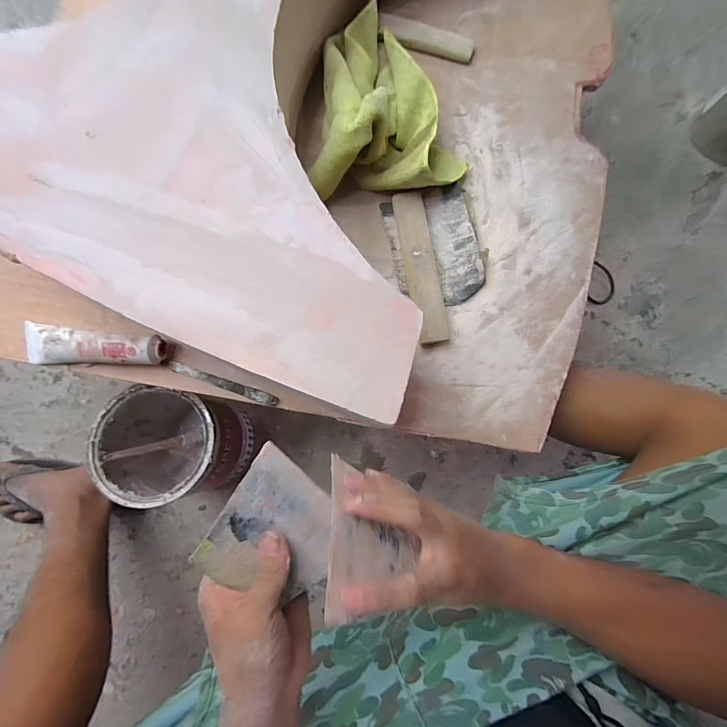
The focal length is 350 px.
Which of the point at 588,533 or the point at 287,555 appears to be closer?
the point at 287,555

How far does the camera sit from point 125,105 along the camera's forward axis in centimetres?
33.9

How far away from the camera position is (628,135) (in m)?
0.794

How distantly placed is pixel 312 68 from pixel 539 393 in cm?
53.9

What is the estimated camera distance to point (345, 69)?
0.447 m

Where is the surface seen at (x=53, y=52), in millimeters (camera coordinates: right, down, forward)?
(-310, -311, 351)

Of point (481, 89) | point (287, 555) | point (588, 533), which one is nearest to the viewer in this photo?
point (287, 555)

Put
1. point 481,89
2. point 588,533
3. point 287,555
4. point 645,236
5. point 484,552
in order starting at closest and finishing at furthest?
point 287,555
point 484,552
point 588,533
point 481,89
point 645,236

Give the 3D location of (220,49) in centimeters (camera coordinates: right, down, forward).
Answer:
(-14.1, -31.0, 34.5)

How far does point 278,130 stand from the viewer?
33.2 centimetres

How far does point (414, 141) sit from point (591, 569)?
0.503m

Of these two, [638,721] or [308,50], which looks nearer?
[638,721]

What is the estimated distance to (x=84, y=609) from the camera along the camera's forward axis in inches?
18.14

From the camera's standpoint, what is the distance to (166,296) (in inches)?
12.10

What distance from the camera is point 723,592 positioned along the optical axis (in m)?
0.310

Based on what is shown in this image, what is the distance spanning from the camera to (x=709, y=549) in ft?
1.024

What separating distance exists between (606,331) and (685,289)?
198 millimetres

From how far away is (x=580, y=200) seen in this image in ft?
1.544

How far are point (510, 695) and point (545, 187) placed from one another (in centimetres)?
55.9

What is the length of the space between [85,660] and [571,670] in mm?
544

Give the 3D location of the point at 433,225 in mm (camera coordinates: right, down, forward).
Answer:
(91, -182, 460)

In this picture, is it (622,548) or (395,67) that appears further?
(395,67)

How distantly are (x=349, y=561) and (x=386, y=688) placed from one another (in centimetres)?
16.2
